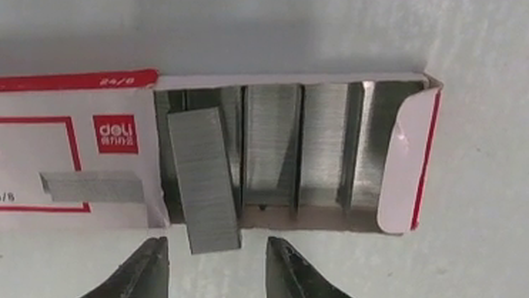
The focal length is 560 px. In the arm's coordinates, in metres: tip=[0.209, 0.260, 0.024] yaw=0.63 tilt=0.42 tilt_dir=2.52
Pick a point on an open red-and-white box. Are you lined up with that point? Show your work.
Open red-and-white box: pixel (2, 163)
Going straight down, the gripper lands at: (215, 251)
Gap right in the image ~ -0.052 m
Gap up in the image ~ 0.028 m
Image right, in the arm's axes = (cos(yaw), sin(yaw)) = (cos(0.63), sin(0.63)) = (0.808, 0.589)
Image up, in the arm's axes = (-sin(yaw), cos(yaw)) = (-0.589, 0.808)
Move = gap right * image right + gap up * image up = -0.052 * (0.808, 0.589) + 0.028 * (-0.589, 0.808) = (-0.059, -0.008) m
Goal = tip + move = (0.209, 0.260) + (-0.059, -0.008) = (0.150, 0.252) m
Length of the move = sqrt((-0.059)**2 + (-0.008)**2) = 0.060 m
Lined up (within 0.02 m)? 0.060 >= 0.02, so no
